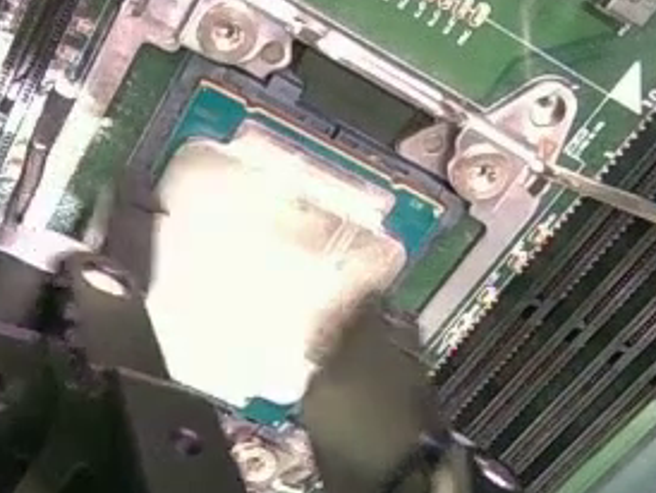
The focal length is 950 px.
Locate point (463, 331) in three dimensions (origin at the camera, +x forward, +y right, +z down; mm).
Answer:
(177, 24, 16)

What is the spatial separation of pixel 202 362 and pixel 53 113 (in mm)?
47

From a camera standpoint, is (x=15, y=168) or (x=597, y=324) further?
(x=597, y=324)

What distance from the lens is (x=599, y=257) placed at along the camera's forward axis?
17.5cm

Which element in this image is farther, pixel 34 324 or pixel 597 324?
pixel 597 324

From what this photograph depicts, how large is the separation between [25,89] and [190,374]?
0.05 meters

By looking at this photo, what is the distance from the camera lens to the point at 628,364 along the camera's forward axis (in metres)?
0.18

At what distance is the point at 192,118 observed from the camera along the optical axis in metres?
0.15

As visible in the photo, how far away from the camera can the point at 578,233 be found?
168 millimetres

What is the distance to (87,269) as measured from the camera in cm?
11.3

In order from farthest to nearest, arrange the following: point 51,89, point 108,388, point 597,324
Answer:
point 597,324
point 51,89
point 108,388

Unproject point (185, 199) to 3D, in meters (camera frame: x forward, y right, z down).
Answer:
(0.150, -0.023, -0.007)

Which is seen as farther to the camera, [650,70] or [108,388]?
[650,70]

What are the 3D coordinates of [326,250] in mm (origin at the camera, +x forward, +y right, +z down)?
(158, -1, 1)

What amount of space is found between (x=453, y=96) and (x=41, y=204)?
0.223ft

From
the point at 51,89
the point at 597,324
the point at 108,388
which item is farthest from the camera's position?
the point at 597,324

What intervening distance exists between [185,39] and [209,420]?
71mm

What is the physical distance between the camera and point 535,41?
0.504 feet

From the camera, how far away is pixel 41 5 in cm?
13.9

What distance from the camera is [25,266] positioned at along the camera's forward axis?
4.37 inches

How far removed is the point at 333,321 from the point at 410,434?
37 millimetres

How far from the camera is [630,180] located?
163 mm
